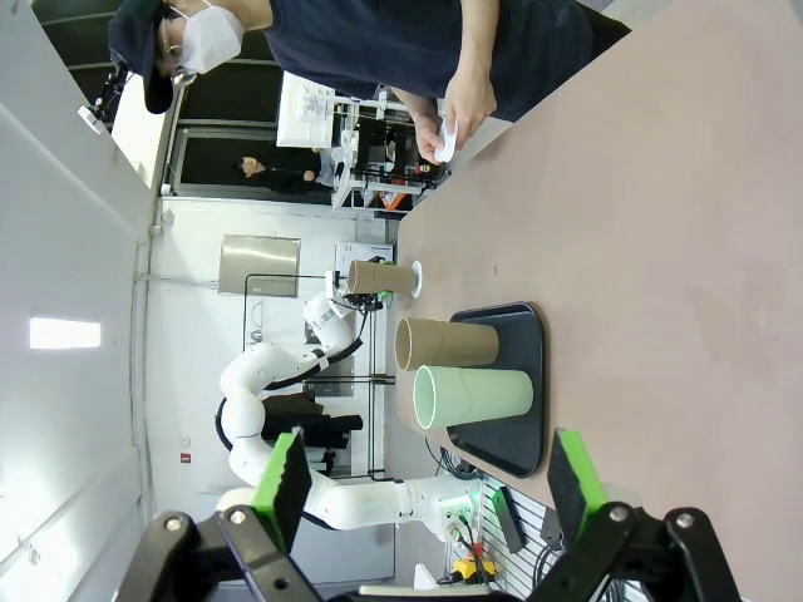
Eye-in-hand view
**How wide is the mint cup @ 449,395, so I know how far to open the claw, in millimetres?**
73 millimetres

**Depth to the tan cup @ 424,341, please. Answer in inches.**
26.9 inches

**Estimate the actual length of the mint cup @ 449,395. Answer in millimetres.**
172 millimetres

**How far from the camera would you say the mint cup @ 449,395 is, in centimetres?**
58.0 centimetres

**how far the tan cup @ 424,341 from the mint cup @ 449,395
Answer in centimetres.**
12.4 centimetres

